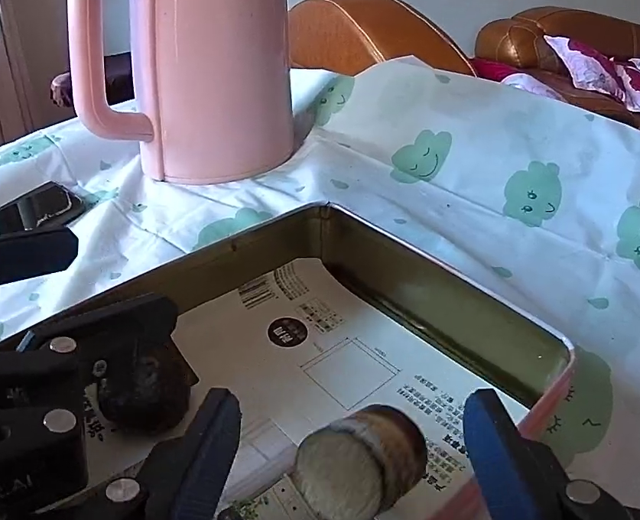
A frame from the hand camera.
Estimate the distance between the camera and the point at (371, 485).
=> About 0.12 metres.
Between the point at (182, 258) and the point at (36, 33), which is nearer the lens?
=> The point at (182, 258).
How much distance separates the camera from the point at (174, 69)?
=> About 0.32 metres.
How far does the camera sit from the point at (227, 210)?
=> About 0.31 metres.
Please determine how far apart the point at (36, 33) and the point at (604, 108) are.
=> About 2.69 metres.
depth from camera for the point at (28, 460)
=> About 0.07 metres.
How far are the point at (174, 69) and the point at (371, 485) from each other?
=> About 0.31 metres.
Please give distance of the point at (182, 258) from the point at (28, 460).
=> About 0.13 metres.
